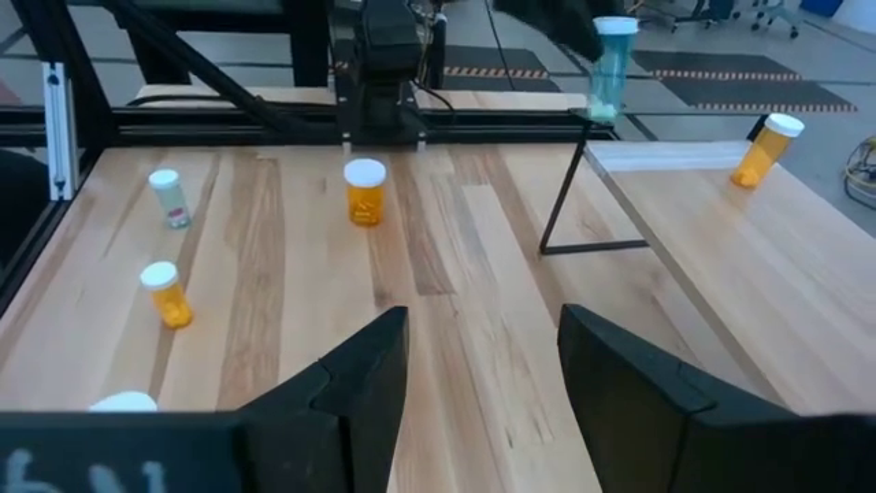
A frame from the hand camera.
Which word wrongly describes where the orange bottle near (x=783, y=128) is relative to the white cap near (x=363, y=170), left or right?
Answer:
Left.
Making a two-panel strip of the orange bottle near (x=783, y=128) and the small medicine bottle near (x=159, y=275) arranged as they are in the photo, which panel goes on the right, the small medicine bottle near (x=159, y=275) or the orange bottle near (x=783, y=128)?
Answer:
The orange bottle.
Shove the white cap near (x=363, y=170) away from the small medicine bottle near (x=159, y=275): does it go left or right in this picture?
Answer:
Right.
